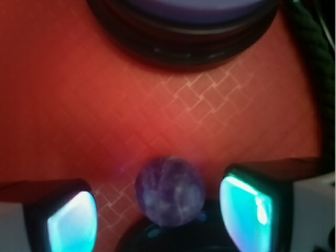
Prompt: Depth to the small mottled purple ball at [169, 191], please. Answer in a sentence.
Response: The camera depth at the small mottled purple ball at [169, 191] is 5.7 cm.

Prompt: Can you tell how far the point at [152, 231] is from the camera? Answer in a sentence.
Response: Measured from the camera, the point at [152, 231] is 6.9 cm away.

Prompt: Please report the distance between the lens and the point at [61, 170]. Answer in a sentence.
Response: The point at [61, 170] has a depth from the camera of 7.7 cm.

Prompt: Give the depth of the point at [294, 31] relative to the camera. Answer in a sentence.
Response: The point at [294, 31] lies at roughly 7.7 cm from the camera.

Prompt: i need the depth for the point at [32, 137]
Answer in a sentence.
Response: Measured from the camera, the point at [32, 137] is 7.6 cm away.

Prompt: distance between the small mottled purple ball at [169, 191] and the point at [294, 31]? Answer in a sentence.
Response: In the real scene, the small mottled purple ball at [169, 191] and the point at [294, 31] are separated by 9.5 cm, point to point.

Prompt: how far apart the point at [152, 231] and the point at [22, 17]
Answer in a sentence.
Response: The actual distance between the point at [152, 231] and the point at [22, 17] is close to 11.4 cm.

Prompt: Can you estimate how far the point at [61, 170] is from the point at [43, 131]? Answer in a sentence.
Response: The straight-line distance between the point at [43, 131] and the point at [61, 170] is 1.9 cm.

